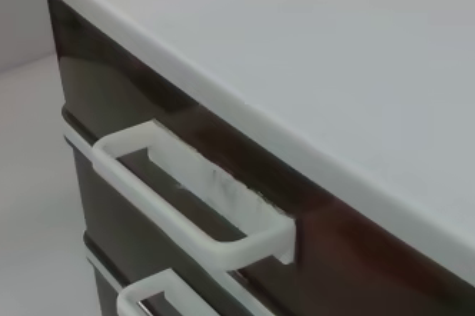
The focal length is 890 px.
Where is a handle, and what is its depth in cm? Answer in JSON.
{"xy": [269, 229], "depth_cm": 33.5}
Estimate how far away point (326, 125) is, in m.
0.31
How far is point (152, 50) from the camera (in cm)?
36.3
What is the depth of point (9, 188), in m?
0.78
